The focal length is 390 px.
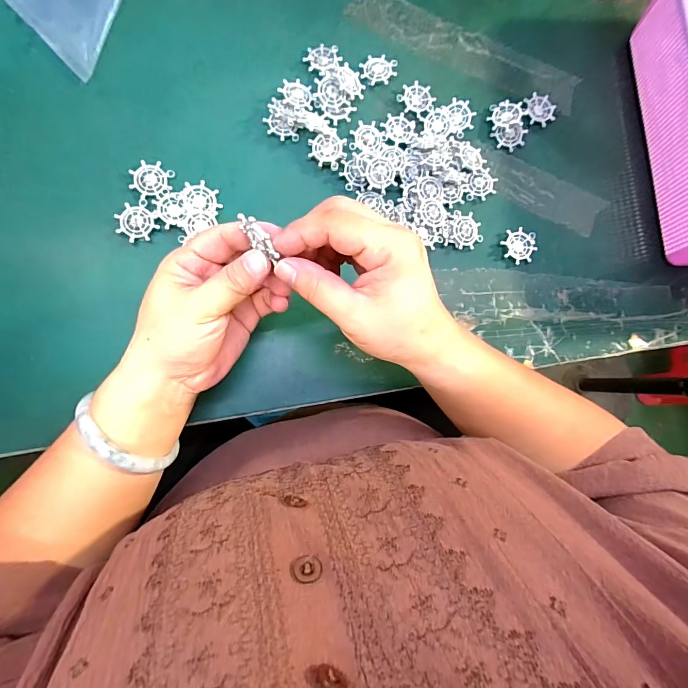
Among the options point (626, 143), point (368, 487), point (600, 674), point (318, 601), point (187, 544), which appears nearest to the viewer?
point (600, 674)

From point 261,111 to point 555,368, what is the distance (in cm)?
105.3

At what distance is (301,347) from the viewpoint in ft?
1.050

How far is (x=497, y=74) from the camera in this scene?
37.4cm

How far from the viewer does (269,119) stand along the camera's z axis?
33.4 cm

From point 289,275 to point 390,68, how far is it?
0.855 feet

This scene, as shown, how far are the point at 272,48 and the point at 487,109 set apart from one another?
8.04 inches

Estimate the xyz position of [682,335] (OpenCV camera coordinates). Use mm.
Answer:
(323, -8, 367)

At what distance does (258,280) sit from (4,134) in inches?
10.76

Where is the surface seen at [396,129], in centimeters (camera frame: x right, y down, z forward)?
(4.8, -19.4, 34.9)

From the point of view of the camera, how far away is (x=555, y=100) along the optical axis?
14.76 inches

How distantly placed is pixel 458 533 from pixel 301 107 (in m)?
0.345

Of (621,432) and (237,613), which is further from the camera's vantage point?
(621,432)

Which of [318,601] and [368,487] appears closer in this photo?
[318,601]

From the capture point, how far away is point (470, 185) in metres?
0.349

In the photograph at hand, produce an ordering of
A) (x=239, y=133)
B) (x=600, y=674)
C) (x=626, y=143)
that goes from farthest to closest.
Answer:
(x=626, y=143) > (x=239, y=133) > (x=600, y=674)

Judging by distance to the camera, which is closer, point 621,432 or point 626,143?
point 621,432

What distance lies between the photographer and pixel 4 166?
311mm

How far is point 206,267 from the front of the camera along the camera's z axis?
24.1cm

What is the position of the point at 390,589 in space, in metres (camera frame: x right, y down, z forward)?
(0.020, 0.108, 0.169)

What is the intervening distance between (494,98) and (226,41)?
0.820 feet

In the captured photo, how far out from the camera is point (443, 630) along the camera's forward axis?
15.5cm

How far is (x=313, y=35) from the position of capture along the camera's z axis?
35.1 centimetres
